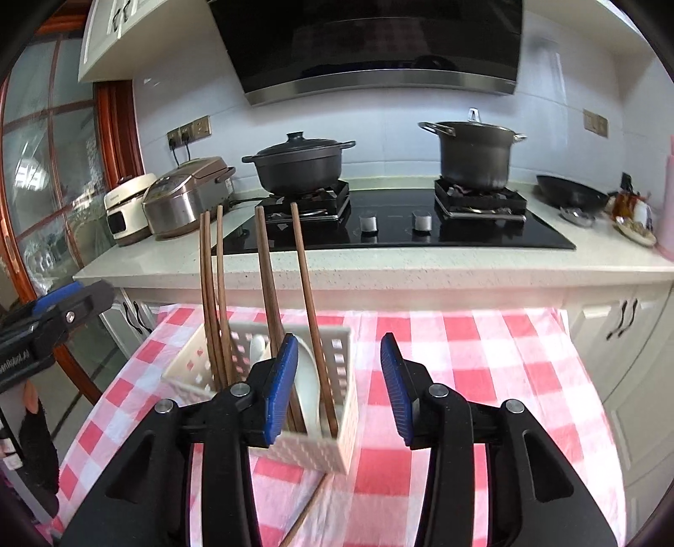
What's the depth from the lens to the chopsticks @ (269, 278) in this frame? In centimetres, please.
The depth of the chopsticks @ (269, 278) is 20.8 cm.
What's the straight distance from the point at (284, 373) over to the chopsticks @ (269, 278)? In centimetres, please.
The distance separating the point at (284, 373) and the chopsticks @ (269, 278) is roughly 12.7 cm.
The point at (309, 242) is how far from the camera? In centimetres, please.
The picture puts the point at (309, 242) at a depth of 49.7 cm.
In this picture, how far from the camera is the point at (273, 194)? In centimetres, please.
The camera sees the point at (273, 194) at a depth of 63.1 cm.
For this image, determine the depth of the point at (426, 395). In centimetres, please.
Along the camera's viewing axis, the point at (426, 395) is 7.3 cm out.
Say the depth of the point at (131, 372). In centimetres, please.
The depth at the point at (131, 372) is 35.1 cm.
